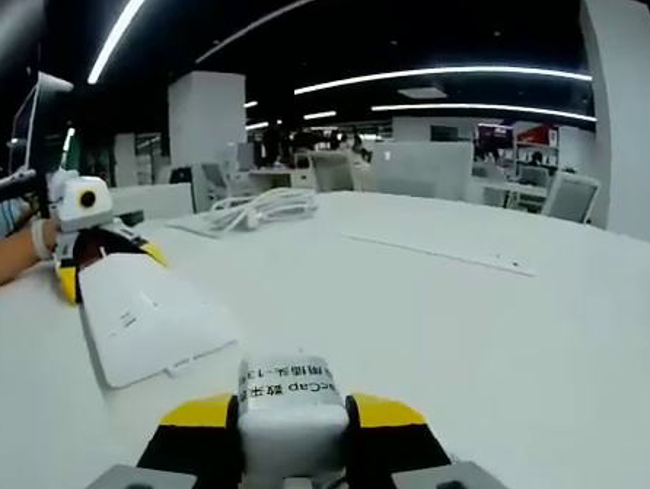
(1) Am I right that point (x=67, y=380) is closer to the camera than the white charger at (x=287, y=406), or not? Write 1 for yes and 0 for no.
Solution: 0
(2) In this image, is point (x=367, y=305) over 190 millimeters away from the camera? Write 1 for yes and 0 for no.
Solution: 1
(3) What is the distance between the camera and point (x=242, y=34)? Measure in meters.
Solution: 3.353 meters
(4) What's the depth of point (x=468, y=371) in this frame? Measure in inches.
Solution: 6.3 inches
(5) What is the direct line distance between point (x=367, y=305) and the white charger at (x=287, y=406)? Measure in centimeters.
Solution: 16.8 centimeters
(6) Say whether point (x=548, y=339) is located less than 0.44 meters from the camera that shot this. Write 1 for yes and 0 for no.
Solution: 1
